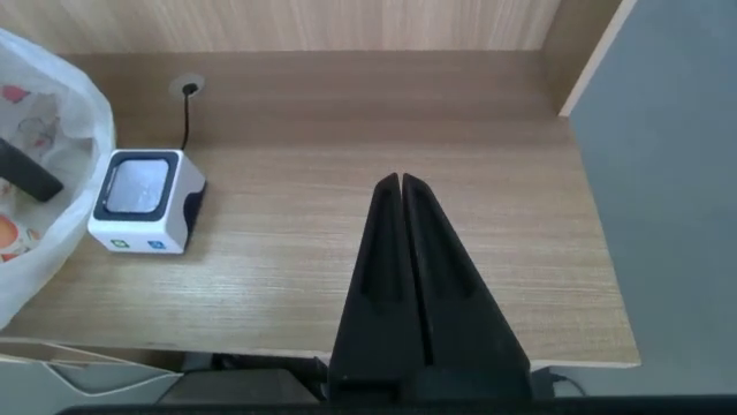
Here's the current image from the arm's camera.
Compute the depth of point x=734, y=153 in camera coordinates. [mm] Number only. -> 1253
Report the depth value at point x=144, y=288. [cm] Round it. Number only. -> 39
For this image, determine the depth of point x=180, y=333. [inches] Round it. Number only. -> 14
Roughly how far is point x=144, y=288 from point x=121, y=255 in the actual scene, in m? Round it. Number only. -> 0.05
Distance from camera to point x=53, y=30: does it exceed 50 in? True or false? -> False.
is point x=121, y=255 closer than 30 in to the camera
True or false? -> True.
